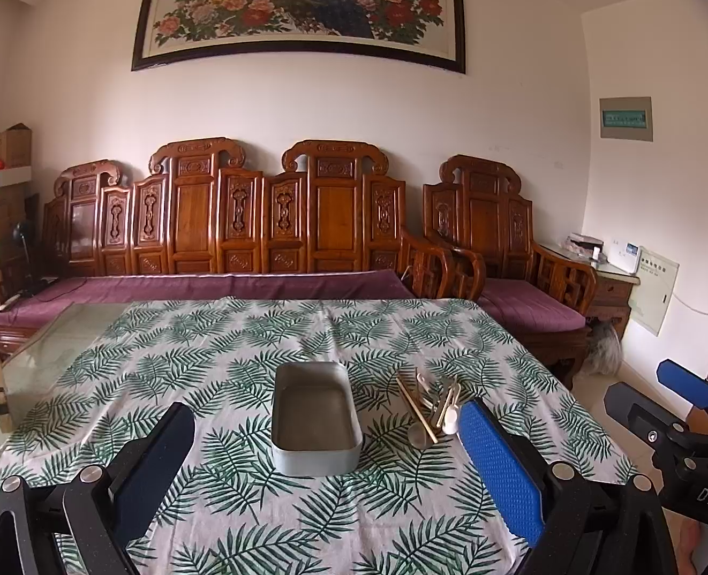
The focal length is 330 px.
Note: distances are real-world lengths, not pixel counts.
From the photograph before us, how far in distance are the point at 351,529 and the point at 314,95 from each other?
169.8cm

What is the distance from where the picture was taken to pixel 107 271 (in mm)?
1394

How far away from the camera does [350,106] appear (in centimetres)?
149.1

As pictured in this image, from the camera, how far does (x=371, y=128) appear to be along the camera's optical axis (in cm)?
154.1

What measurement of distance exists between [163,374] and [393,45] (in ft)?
5.776

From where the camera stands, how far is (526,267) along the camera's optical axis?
173.7 cm

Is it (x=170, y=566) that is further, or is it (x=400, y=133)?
(x=400, y=133)

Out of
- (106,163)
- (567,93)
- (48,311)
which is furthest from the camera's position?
(567,93)

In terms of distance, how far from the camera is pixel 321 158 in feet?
4.971

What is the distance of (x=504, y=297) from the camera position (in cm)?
134.5

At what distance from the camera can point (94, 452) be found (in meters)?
0.336

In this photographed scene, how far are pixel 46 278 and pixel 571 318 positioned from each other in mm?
2655

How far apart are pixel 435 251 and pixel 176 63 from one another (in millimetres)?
1604

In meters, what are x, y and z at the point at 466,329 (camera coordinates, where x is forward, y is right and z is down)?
(0.846, 0.303, 0.109)

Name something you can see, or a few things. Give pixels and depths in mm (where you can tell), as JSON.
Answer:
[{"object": "cloth-covered table", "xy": [275, 536], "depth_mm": 291}, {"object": "grey rectangular metal tray", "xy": [317, 417], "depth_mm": 499}, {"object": "carved wooden sofa", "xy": [242, 246], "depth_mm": 1508}, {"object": "small wooden block", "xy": [1, 401]}]

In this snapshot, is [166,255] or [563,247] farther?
[563,247]

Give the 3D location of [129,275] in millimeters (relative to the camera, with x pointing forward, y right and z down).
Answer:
(1385, -1127, -78)

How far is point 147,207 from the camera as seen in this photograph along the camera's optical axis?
1407 millimetres
